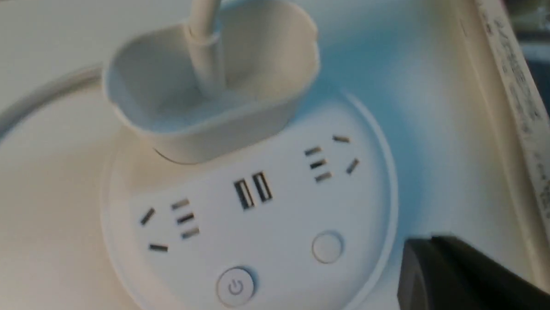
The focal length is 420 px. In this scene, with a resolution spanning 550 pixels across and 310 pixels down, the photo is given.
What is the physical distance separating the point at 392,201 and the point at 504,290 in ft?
0.387

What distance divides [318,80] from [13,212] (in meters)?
0.173

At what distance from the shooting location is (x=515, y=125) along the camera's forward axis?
22.0 centimetres

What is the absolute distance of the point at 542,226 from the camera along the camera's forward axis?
21.9 cm

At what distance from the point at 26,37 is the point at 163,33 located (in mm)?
129

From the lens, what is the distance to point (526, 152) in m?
0.213

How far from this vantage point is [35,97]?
0.228 metres

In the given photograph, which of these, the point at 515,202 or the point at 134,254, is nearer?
the point at 134,254

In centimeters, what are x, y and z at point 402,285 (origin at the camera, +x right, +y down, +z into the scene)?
(3.6, 3.6, 11.5)

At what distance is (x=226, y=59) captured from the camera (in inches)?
7.40

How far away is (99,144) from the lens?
225mm

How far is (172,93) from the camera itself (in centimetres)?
18.9

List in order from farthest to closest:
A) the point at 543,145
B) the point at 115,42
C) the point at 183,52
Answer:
the point at 115,42, the point at 543,145, the point at 183,52

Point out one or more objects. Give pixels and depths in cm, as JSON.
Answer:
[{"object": "cup holder", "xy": [208, 103], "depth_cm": 19.8}, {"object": "plain round button", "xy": [327, 246], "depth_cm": 19.2}, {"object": "power button", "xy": [236, 286], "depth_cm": 18.5}]

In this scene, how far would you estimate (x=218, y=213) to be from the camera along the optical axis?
0.191m

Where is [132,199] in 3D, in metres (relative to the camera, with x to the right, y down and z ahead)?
(-0.065, 0.021, 0.190)

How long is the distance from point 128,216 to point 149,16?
0.384 ft

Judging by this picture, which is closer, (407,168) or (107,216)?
(107,216)
